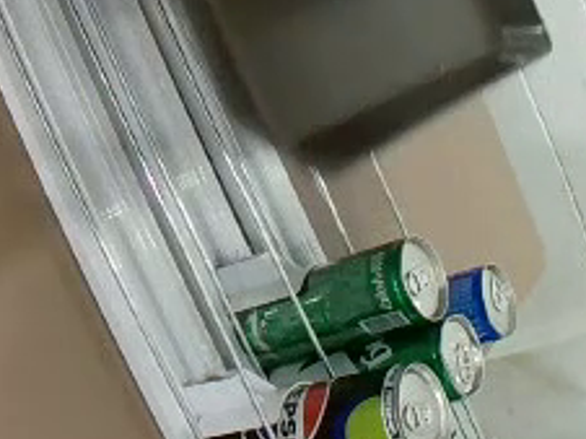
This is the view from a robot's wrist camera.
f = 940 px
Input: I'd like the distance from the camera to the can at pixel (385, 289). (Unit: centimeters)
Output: 51.8 centimeters
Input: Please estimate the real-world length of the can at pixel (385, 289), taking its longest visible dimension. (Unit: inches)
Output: 5.0 inches
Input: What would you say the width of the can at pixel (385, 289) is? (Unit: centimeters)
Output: 4.5 centimeters
